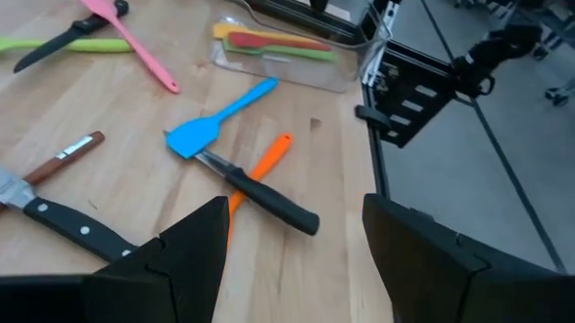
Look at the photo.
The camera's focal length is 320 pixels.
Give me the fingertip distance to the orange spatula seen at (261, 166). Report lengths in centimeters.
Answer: Around 23.6 centimeters.
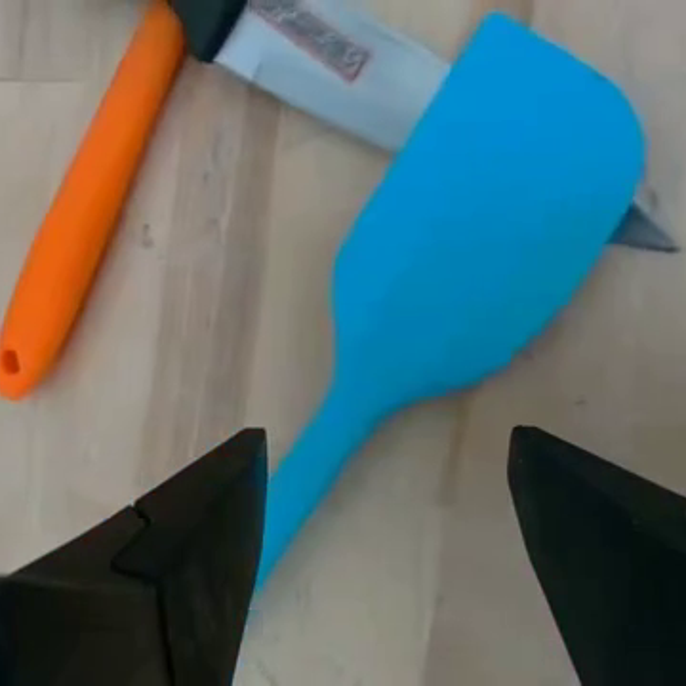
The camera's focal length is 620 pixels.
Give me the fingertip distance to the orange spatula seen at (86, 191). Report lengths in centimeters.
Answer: Around 8.6 centimeters.
